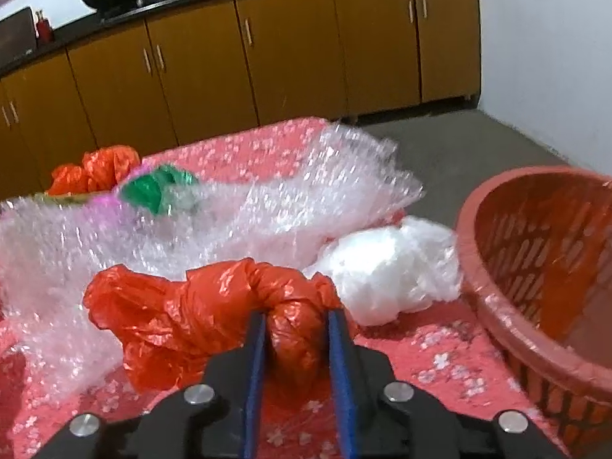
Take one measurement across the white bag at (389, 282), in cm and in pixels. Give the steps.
Actual size ~ 5.2 cm
Edges: (371, 228), (400, 314)
Size in the image = sqrt((400 - 371)**2 + (314 - 228)**2) = 91 px
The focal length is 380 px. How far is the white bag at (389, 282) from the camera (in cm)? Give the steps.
Distance from the camera = focal length * actual size / size in the image = 380 * 5.2 / 91 = 21.7 cm
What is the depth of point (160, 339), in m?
0.124
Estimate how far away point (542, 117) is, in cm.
135.4
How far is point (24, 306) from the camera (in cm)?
17.3
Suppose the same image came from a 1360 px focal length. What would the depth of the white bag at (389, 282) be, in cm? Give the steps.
Distance from the camera = focal length * actual size / size in the image = 1360 * 5.2 / 91 = 77.7 cm
